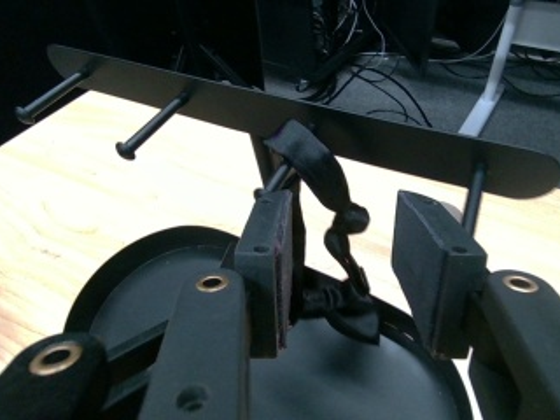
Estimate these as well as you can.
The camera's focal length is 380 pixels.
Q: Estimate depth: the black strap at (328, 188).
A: around 147 millimeters
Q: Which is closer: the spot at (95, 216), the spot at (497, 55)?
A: the spot at (95, 216)
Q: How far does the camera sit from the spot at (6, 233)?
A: around 417 millimeters
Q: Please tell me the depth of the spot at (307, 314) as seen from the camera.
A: around 228 millimeters
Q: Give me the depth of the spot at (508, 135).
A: around 1322 millimeters
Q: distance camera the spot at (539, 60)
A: around 1615 millimeters
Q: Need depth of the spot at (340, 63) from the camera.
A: around 1644 millimeters
